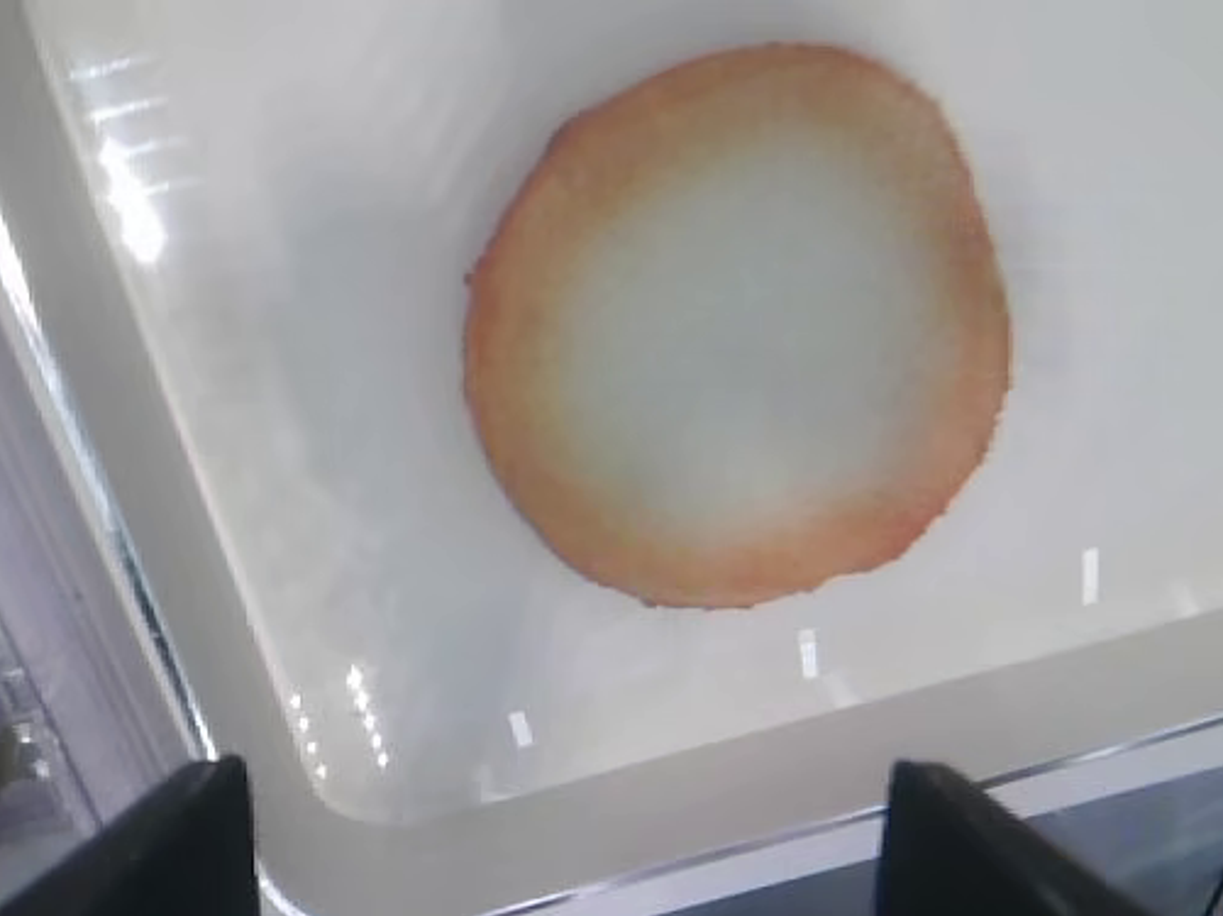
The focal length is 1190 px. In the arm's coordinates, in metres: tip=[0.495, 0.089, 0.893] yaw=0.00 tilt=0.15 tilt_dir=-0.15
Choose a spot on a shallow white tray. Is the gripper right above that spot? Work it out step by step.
Shallow white tray: at (252, 194)
Going straight down, the gripper lands at: (480, 472)
Error right in the image ≈ -0.035 m
Error up in the image ≈ 0.048 m
Image right, in the arm's axes = (cos(yaw), sin(yaw)) = (cos(0.00), sin(0.00)) = (1.000, 0.000)
Image up, in the arm's axes = (-sin(yaw), cos(yaw)) = (0.000, 1.000)
Move = error right × image right + error up × image up = -0.035 × (1.000, 0.000) + 0.048 × (0.000, 1.000) = (-0.035, 0.048) m
Goal = tip + move = (0.495, 0.089) + (-0.035, 0.048) = (0.460, 0.137) m
Length of the move = √((-0.035)² + 0.048²) = 0.059 m
Lined up (within 0.02 m)? 0.059 ≥ 0.02, so no
